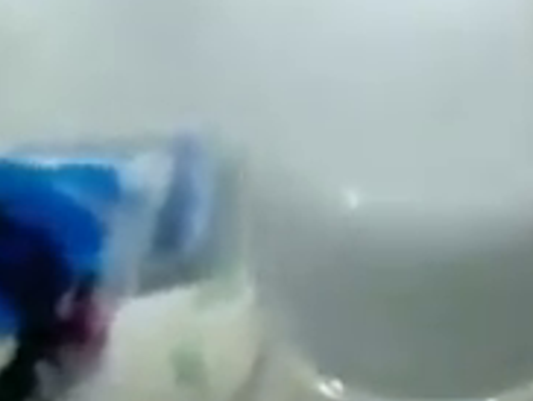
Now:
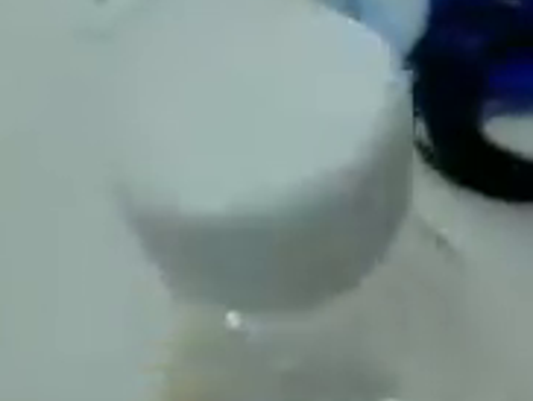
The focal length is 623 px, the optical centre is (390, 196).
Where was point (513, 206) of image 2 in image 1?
out of view
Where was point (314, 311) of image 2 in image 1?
moved
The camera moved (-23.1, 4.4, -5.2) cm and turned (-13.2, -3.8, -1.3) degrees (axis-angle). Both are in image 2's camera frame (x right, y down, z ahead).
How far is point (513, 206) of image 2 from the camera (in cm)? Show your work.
Match in image 1: out of view, so can't triangulate
Depth by eye ≈ 27.1 cm
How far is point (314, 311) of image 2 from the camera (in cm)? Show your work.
Match in image 1: it moved, so can't triangulate
Depth by eye ≈ 6.5 cm
